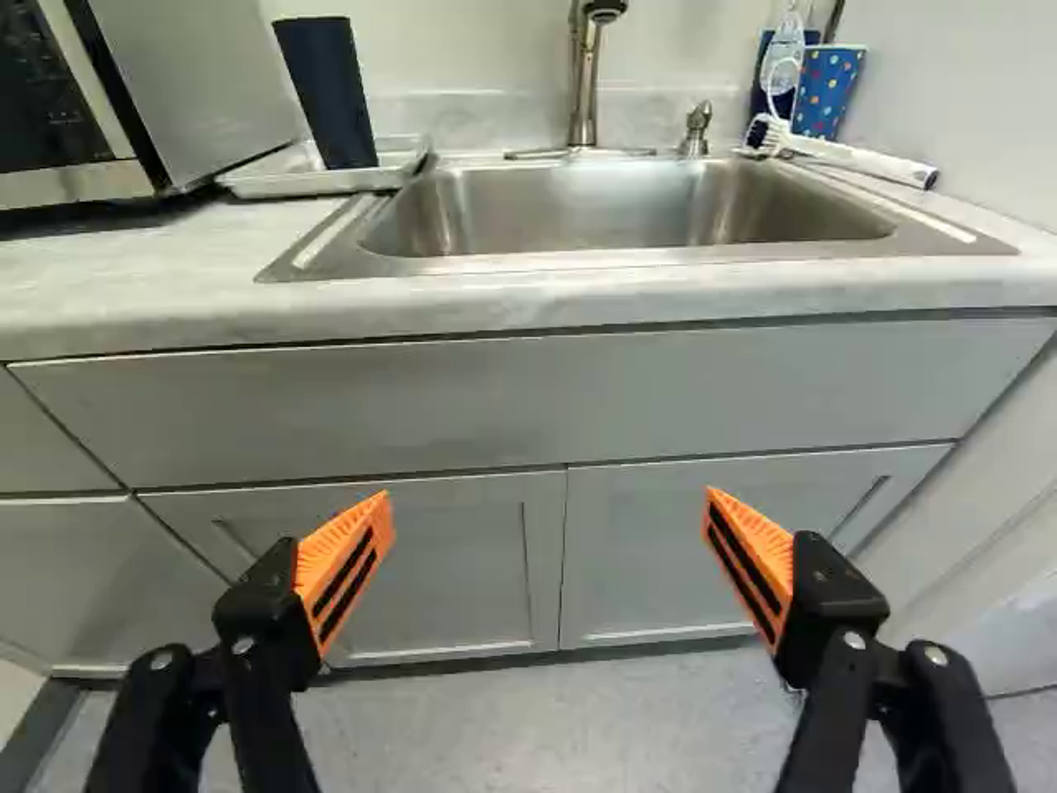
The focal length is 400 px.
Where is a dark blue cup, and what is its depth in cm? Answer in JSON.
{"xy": [332, 98], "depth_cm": 47.6}
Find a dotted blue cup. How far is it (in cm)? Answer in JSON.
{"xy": [829, 91], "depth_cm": 57.6}
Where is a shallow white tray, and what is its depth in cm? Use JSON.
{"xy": [266, 180], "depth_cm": 46.8}
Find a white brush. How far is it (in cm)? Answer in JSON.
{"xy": [851, 161], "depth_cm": 56.1}
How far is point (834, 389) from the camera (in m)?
0.37
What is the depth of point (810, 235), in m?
0.50
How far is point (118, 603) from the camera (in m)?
0.55
